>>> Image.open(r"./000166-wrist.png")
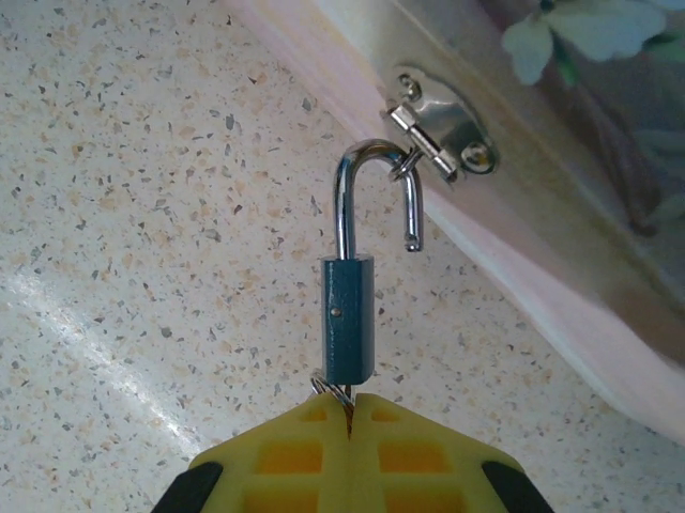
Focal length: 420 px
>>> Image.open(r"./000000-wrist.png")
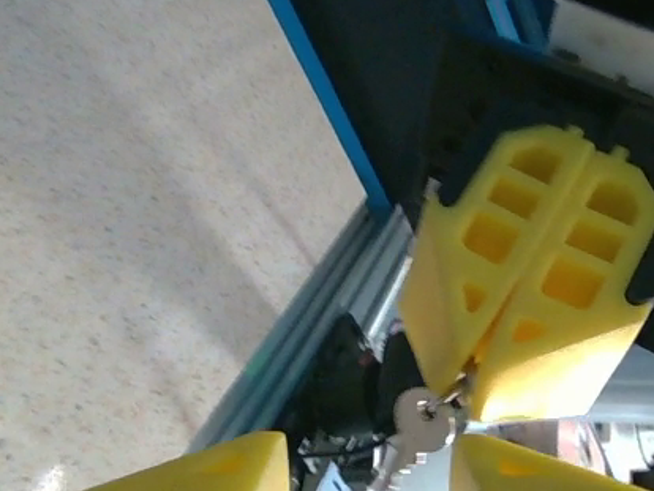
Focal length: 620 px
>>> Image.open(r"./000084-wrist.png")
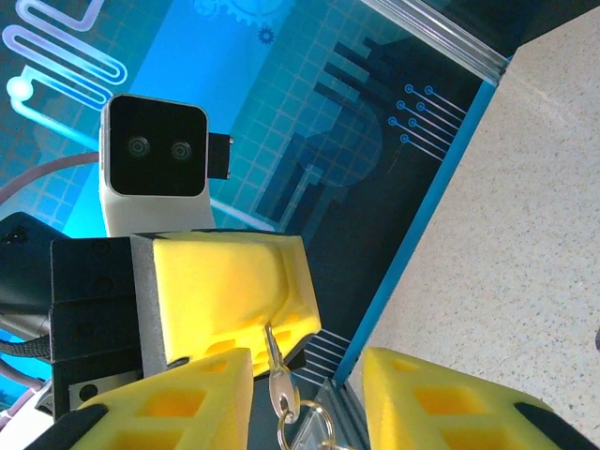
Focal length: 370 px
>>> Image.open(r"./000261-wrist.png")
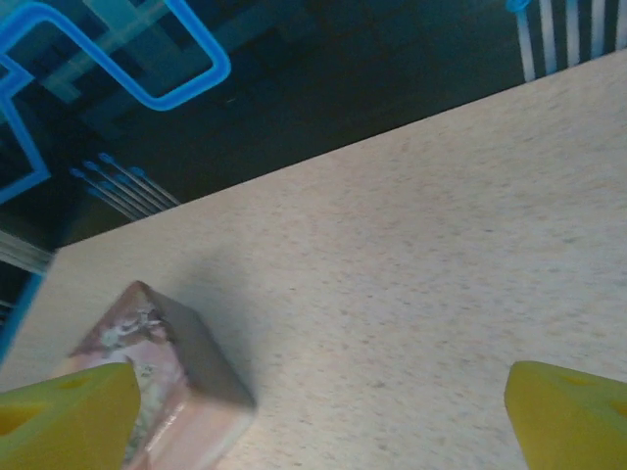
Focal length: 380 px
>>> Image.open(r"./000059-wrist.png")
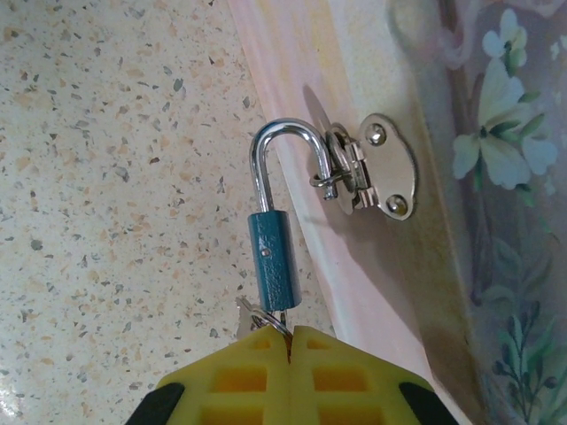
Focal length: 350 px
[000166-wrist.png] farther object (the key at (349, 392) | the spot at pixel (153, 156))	The spot at pixel (153, 156)
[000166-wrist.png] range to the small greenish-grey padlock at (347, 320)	0.080 m
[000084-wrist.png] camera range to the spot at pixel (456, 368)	0.459 m
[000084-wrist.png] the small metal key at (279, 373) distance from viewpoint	0.097 m
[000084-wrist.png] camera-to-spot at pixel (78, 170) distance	0.661 m
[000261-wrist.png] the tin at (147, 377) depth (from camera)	0.323 m
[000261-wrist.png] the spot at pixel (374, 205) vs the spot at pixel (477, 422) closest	The spot at pixel (477, 422)
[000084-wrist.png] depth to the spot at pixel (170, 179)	0.166 m
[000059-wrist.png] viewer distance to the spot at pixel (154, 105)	0.126 m
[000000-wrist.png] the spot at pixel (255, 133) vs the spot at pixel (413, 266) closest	The spot at pixel (413, 266)
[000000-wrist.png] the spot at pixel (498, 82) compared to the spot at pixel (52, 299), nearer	The spot at pixel (498, 82)
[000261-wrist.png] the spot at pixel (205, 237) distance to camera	0.532 m
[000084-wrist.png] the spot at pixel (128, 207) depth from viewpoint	0.162 m
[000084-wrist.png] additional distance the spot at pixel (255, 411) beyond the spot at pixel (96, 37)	0.118 m
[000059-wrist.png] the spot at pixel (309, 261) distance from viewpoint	0.153 m
